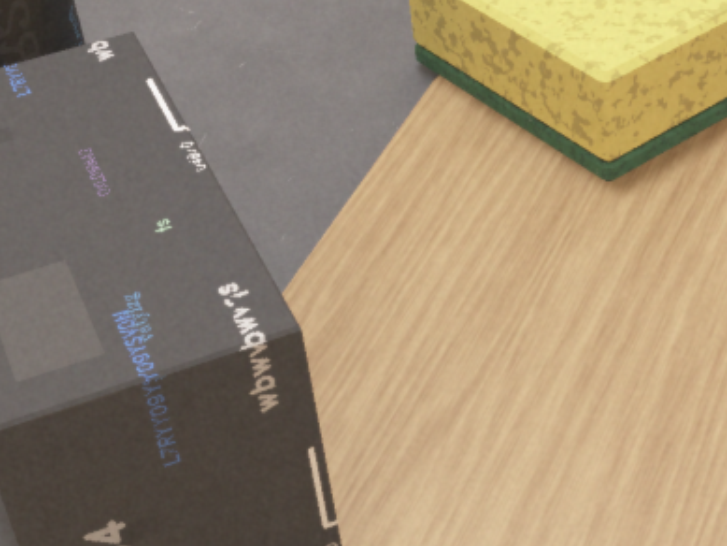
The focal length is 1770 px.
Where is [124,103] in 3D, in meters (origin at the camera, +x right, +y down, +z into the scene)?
(-0.054, -0.039, 0.412)

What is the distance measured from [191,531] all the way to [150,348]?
4.4 cm

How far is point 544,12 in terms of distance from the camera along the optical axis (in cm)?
49.1

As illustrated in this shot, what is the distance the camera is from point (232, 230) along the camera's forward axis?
0.370 metres

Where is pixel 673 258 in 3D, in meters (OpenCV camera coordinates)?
(0.080, -0.004, 0.457)

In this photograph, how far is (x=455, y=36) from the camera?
517 mm

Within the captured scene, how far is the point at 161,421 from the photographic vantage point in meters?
0.345

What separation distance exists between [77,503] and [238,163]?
185 millimetres

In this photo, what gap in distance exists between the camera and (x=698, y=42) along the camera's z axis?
0.478 m

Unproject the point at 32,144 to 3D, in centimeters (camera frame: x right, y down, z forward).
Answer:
(-7.3, -2.8, 40.3)

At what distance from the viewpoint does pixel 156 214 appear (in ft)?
1.239

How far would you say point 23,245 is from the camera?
14.73 inches

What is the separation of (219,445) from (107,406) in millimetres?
27

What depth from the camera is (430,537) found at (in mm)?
392

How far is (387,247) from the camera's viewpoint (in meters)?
0.474
